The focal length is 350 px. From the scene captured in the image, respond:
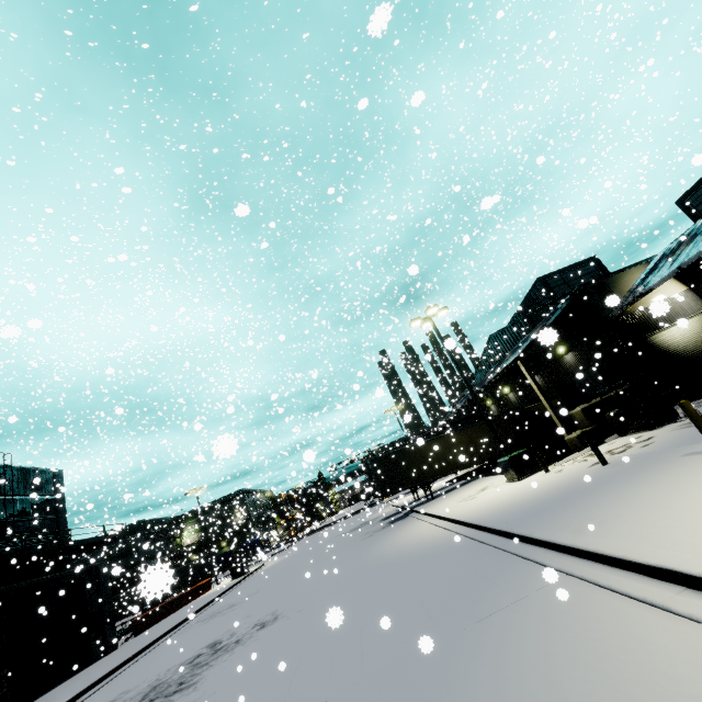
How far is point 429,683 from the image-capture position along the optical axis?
15.0ft

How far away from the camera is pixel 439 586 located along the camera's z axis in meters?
8.01

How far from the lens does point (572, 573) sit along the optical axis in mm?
5691

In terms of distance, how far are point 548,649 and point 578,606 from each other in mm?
990

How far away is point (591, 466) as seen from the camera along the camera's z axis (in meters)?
12.0

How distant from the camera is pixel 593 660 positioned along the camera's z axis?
3.72m

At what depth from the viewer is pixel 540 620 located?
192 inches

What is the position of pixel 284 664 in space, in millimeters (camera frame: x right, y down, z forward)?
(-1319, 6224, 6977)

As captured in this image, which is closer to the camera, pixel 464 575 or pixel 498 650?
pixel 498 650

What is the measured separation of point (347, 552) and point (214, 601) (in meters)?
12.2

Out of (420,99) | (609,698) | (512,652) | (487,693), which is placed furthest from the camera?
(512,652)

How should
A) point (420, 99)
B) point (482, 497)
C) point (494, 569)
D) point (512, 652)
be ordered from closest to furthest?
point (420, 99), point (512, 652), point (494, 569), point (482, 497)

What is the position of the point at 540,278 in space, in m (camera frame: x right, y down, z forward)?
(13.58, -5.23, 25.19)

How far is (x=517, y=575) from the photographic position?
6.72m

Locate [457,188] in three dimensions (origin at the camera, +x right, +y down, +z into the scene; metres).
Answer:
(1.89, -2.88, 6.20)

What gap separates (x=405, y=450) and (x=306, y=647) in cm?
1855

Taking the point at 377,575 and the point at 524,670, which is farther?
the point at 377,575

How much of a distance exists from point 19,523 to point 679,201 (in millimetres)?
52200

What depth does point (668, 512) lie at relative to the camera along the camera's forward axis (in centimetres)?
575

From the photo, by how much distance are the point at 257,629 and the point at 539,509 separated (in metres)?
9.87

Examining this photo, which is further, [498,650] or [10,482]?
[10,482]

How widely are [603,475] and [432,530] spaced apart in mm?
7526

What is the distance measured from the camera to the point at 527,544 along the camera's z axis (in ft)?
25.9
